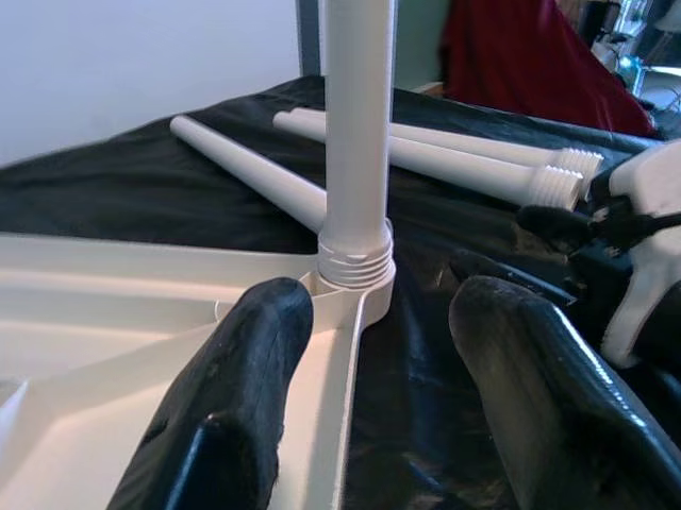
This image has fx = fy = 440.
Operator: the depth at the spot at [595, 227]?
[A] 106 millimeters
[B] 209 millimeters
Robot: [B] 209 millimeters
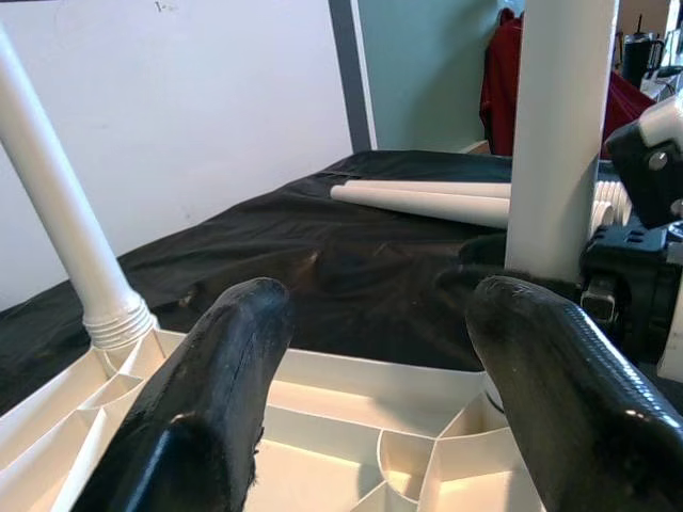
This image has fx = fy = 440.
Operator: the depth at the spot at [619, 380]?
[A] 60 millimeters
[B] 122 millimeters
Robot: [A] 60 millimeters
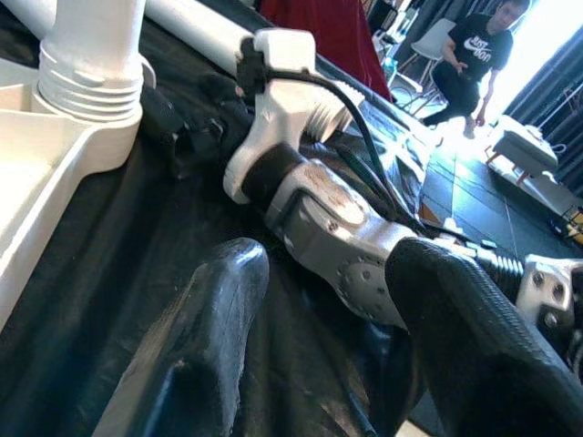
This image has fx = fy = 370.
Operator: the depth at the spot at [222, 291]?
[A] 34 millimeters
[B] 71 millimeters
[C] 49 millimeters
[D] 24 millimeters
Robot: [B] 71 millimeters
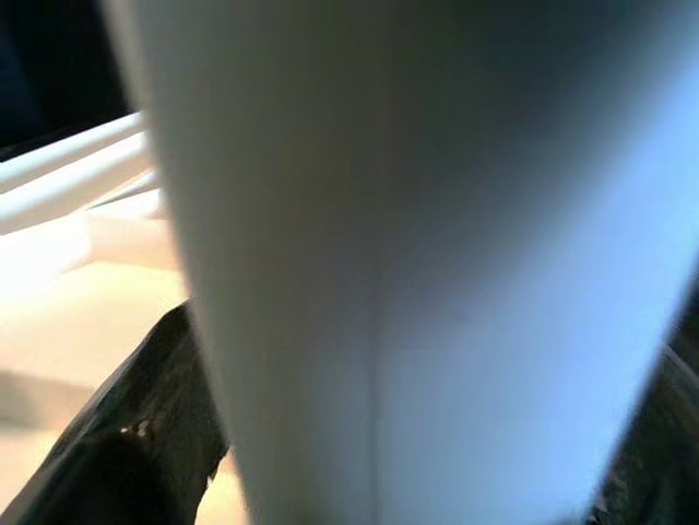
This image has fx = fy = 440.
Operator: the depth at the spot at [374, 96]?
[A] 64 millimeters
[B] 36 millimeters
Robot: [B] 36 millimeters
